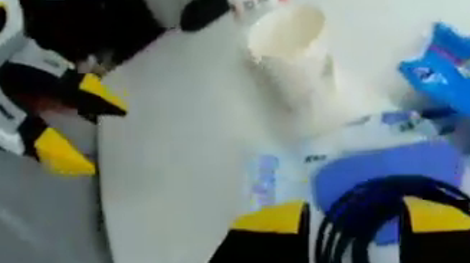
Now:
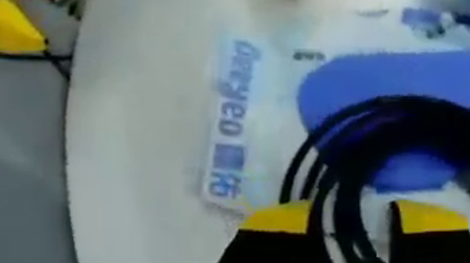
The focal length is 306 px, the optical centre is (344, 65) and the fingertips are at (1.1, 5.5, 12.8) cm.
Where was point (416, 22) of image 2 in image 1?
[392, 121]
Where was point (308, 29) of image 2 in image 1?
[311, 137]
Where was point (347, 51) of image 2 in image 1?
[343, 151]
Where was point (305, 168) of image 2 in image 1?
[325, 238]
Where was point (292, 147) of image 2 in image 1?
[314, 224]
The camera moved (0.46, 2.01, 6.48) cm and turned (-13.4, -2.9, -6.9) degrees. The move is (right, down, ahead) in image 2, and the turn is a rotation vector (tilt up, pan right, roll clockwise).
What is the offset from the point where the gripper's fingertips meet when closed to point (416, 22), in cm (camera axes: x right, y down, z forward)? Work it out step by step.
Same point in image 1: (392, 121)
Lens distortion: too large to triangulate
Depth ≈ 18.2 cm
Right of the camera = (x - centre x) × depth / focal length = (416 - 344) × 18.2 / 306 = 4.3 cm
Down from the camera = (y - centre y) × depth / focal length = (22 - 65) × 18.2 / 306 = -2.6 cm
Offset = (right, down, depth) - fingertips = (4.3, -2.6, 18.2) - (1.1, 5.5, 12.8) = (3.2, -8.1, 5.4) cm
Is that point where the fingertips would close? no
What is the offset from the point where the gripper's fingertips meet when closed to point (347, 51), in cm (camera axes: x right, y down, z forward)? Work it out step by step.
Same point in image 1: (343, 151)
Lens distortion: too large to triangulate
Depth ≈ 17.6 cm
Right of the camera = (x - centre x) × depth / focal length = (347 - 344) × 17.6 / 306 = 0.2 cm
Down from the camera = (y - centre y) × depth / focal length = (51 - 65) × 17.6 / 306 = -0.8 cm
Offset = (right, down, depth) - fingertips = (0.2, -0.8, 17.6) - (1.1, 5.5, 12.8) = (-0.9, -6.3, 4.8) cm
Is that point where the fingertips would close? no
